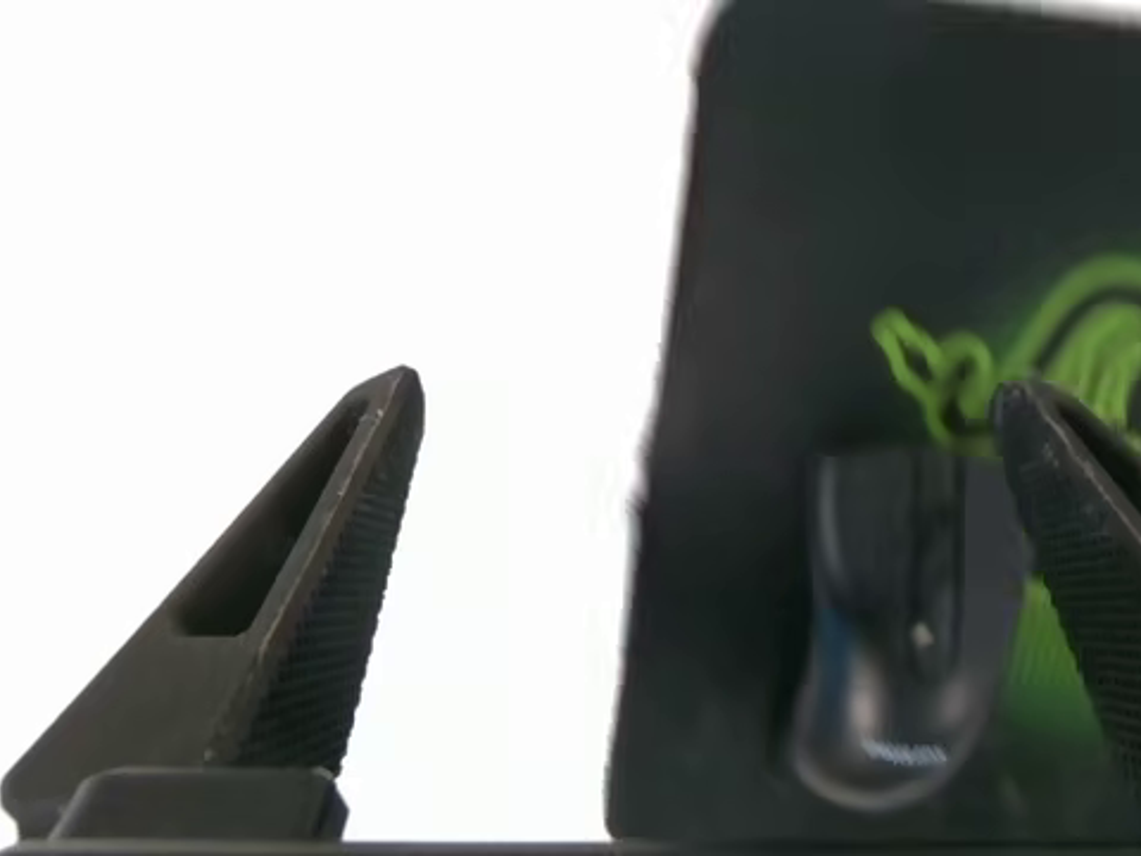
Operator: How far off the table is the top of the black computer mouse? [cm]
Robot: It reaches 3.8 cm.
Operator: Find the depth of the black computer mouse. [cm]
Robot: It's roughly 18.5 cm from the lens.
